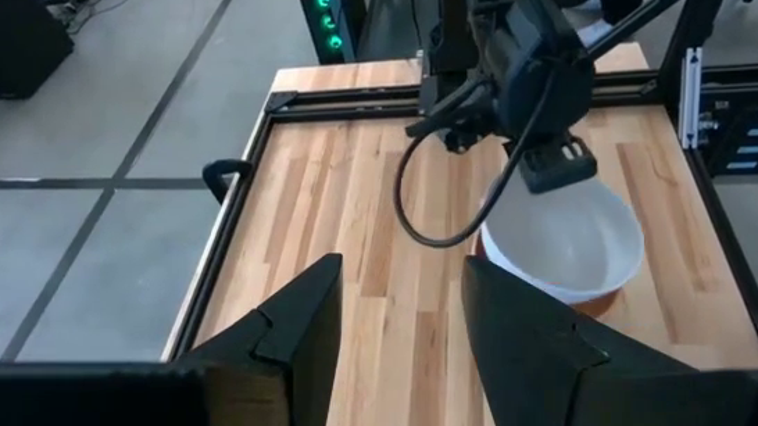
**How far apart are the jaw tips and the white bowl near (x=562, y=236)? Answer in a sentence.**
The distance separating the white bowl near (x=562, y=236) from the fingertips is 416 mm.

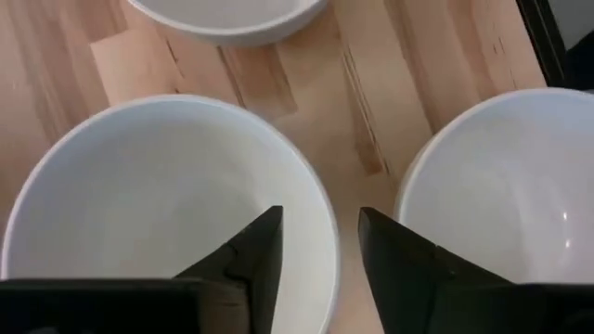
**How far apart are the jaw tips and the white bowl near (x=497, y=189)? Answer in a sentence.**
The distance separating the white bowl near (x=497, y=189) from the fingertips is 155 mm.

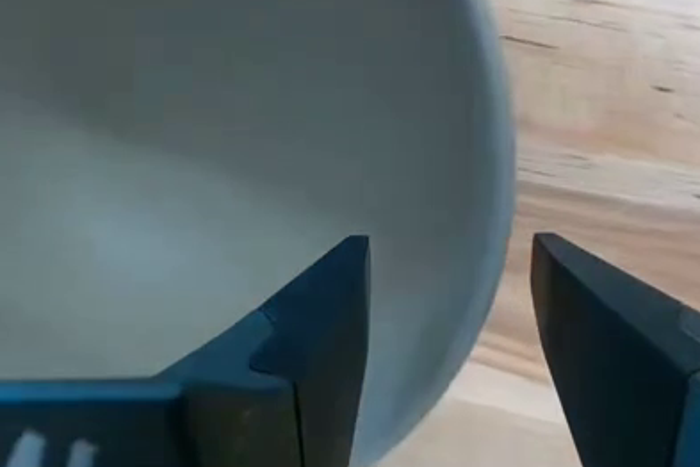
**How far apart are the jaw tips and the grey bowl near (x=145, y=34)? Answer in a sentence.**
The distance separating the grey bowl near (x=145, y=34) from the fingertips is 109 mm.

